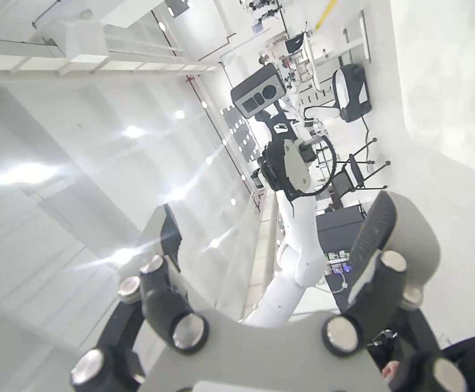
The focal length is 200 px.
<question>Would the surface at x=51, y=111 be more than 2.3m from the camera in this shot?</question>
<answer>yes</answer>
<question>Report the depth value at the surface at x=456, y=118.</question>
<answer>about 0.25m</answer>
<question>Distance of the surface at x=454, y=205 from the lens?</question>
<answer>about 1.31m</answer>
